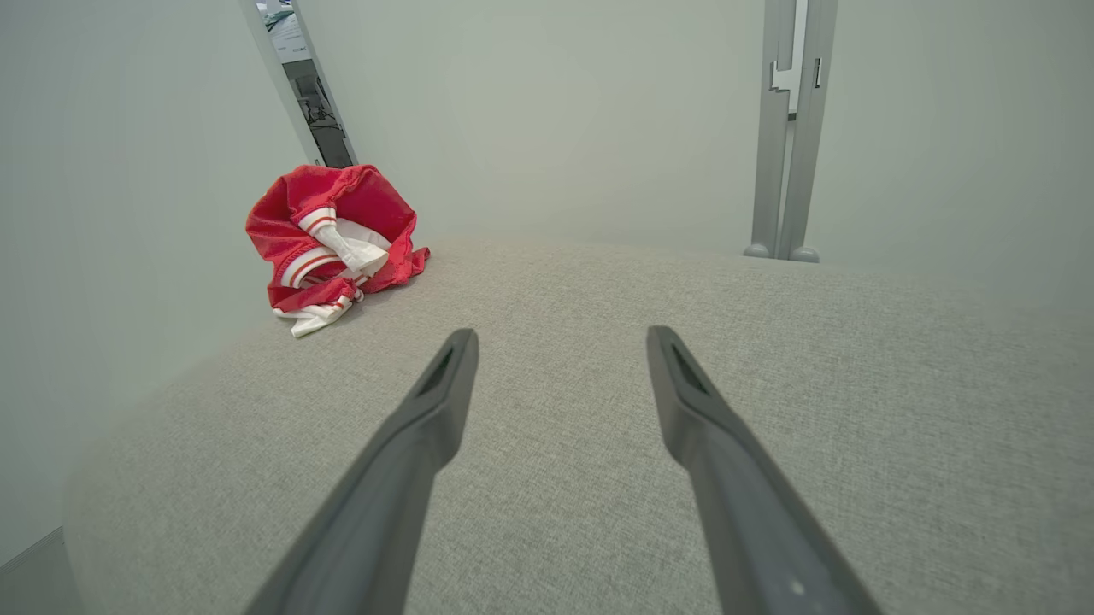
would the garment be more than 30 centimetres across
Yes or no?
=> No.
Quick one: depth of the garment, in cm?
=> 40.7 centimetres.
